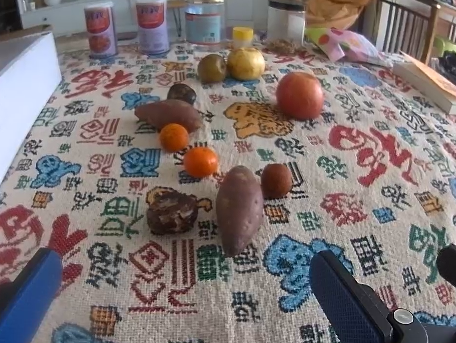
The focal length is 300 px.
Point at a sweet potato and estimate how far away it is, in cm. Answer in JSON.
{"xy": [240, 198], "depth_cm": 22.4}
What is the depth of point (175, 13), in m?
2.512
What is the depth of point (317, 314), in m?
0.176
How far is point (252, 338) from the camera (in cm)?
16.8
